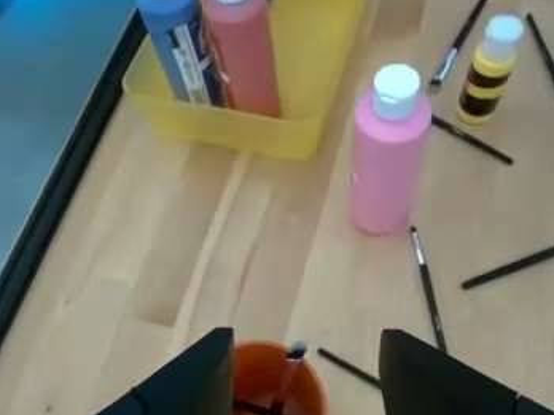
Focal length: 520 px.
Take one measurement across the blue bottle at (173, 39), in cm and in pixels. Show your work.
Physical size ≈ 4.1 cm
Opposite edges: (154, 44), (202, 33)
Size in the image = √((202 - 154)² + (44 - 33)²) = 49 px
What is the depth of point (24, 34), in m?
1.88
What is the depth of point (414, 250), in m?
0.44
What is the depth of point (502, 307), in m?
0.41
